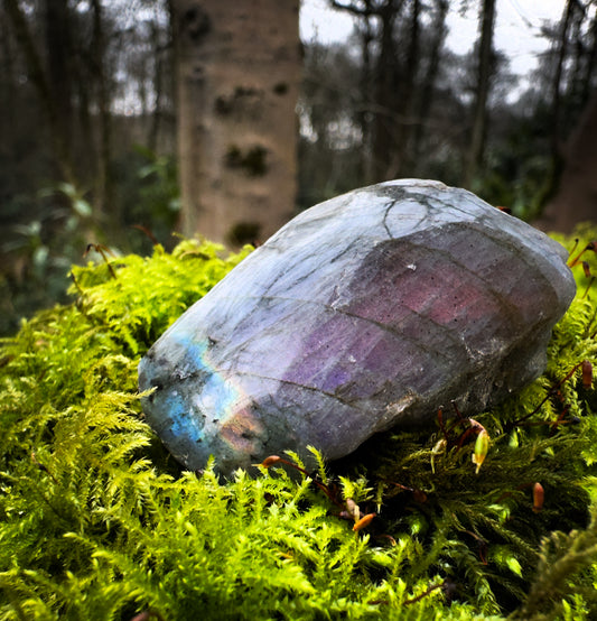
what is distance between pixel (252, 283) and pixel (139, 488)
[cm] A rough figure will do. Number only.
3

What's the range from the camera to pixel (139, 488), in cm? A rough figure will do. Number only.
8

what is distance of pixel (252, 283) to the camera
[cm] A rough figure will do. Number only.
9

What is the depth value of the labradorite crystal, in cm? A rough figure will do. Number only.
8

